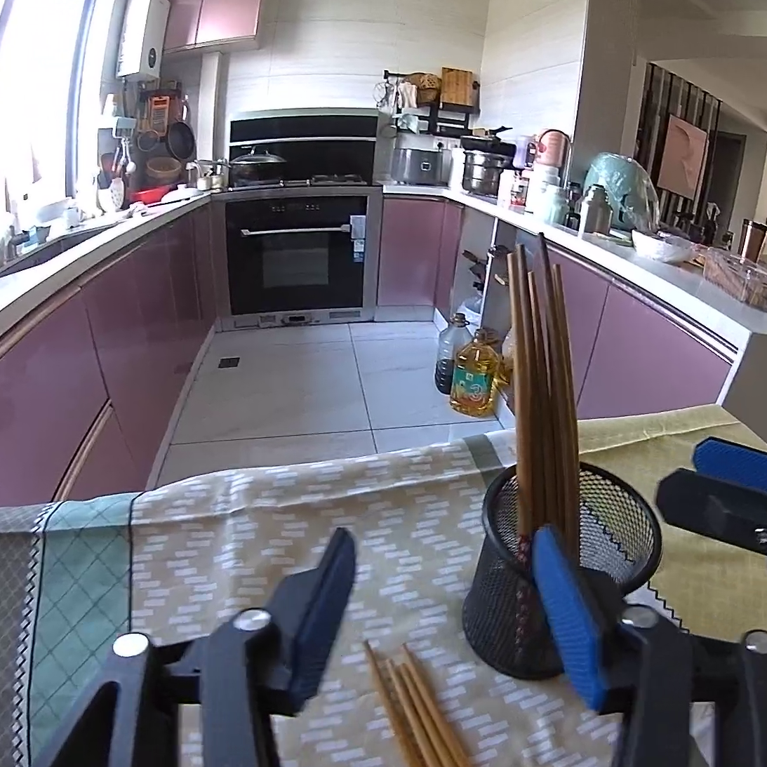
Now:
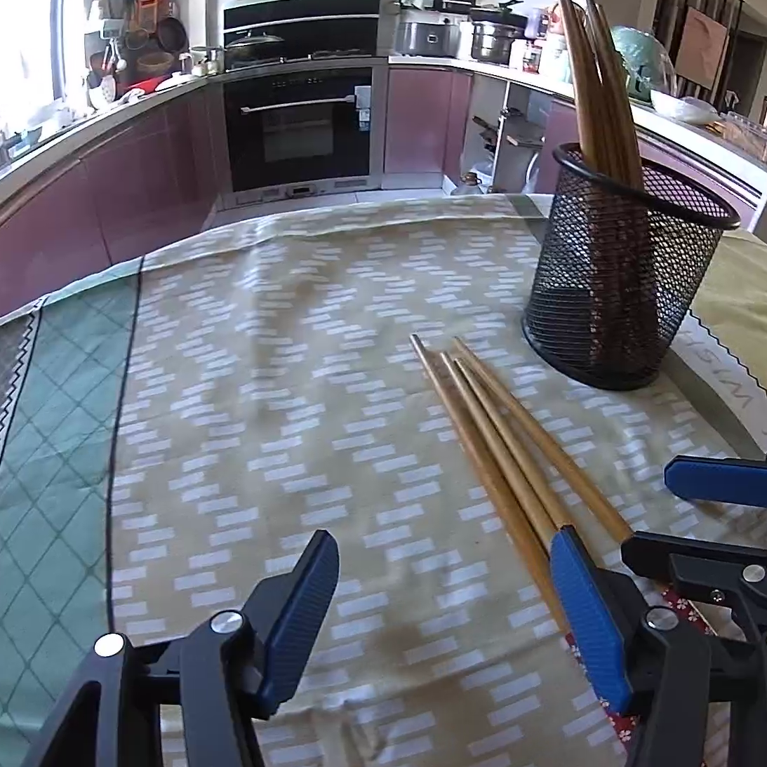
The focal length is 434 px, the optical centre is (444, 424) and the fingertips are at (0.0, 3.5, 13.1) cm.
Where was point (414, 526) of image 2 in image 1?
out of view
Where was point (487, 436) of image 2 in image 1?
[418, 740]
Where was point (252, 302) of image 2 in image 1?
[230, 586]
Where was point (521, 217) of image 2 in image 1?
[478, 471]
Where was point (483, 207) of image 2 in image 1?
[442, 463]
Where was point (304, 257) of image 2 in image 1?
[273, 535]
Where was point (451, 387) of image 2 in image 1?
[393, 694]
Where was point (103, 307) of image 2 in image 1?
[100, 553]
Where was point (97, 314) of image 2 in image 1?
[95, 559]
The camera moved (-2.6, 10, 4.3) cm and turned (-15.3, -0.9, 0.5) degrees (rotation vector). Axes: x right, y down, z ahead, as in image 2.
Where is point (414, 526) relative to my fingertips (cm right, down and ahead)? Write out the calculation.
Match in image 1: out of view, so can't triangulate
Estimated depth ≈ 14.4 cm
Right of the camera = (x - centre x) · depth / focal length = (414 - 444) · 14.4 / 434 = -1.0 cm
Down from the camera = (y - centre y) · depth / focal length = (526 - 424) · 14.4 / 434 = 3.4 cm
Offset = (right, down, depth) - fingertips = (-1.0, 3.4, 14.4) - (0.0, 3.5, 13.1) = (-1.0, -0.1, 1.3) cm
Between the fingers? maybe
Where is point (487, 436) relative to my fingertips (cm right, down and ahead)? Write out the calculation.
Match in image 1: (418, 740)
Lens distortion: too large to triangulate
Estimated depth ≈ 16.7 cm
Right of the camera = (x - centre x) · depth / focal length = (487 - 444) · 16.7 / 434 = 1.7 cm
Down from the camera = (y - centre y) · depth / focal length = (436 - 424) · 16.7 / 434 = 0.5 cm
Offset = (right, down, depth) - fingertips = (1.7, 0.5, 16.7) - (0.0, 3.5, 13.1) = (1.7, -3.0, 3.6) cm
Between the fingers? no
